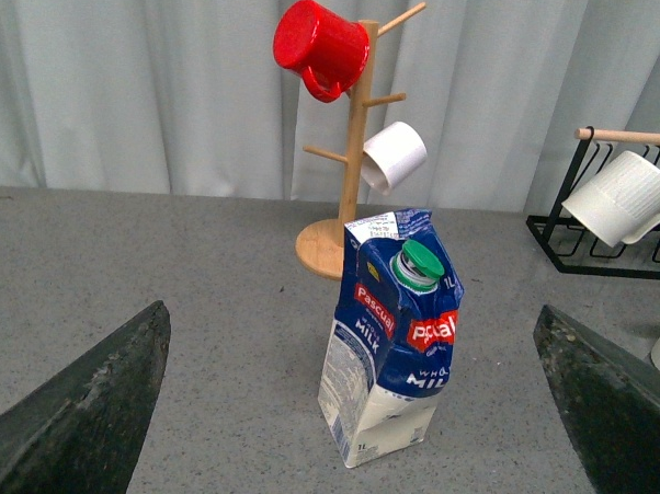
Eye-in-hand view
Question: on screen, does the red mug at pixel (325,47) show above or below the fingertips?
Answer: above

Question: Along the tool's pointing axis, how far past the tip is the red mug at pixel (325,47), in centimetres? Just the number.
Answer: 35.0

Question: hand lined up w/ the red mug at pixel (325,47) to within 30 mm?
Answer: yes

